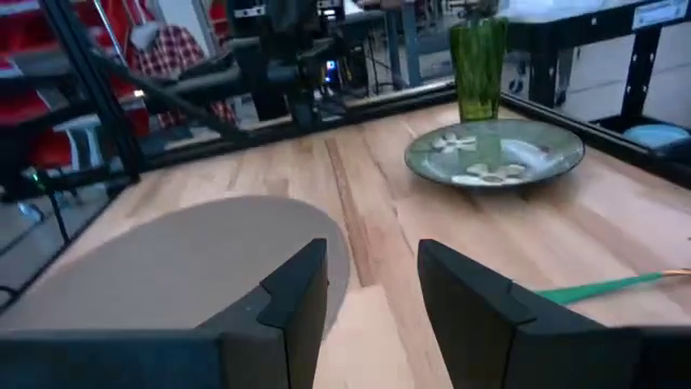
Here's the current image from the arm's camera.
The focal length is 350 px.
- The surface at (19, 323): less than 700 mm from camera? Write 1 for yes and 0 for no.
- 1
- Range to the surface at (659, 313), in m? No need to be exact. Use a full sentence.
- In this image, the depth of the surface at (659, 313) is roughly 0.23 m.
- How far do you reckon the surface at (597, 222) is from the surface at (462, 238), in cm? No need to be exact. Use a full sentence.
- The surface at (462, 238) lies at a distance from the surface at (597, 222) of about 12 cm.
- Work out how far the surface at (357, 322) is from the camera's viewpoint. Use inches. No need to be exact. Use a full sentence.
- The camera sees the surface at (357, 322) at a depth of 11 in.
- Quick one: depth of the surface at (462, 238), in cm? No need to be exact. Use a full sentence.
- The surface at (462, 238) has a depth from the camera of 34 cm.
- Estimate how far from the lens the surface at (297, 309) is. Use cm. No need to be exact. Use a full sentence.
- The depth of the surface at (297, 309) is 6 cm.
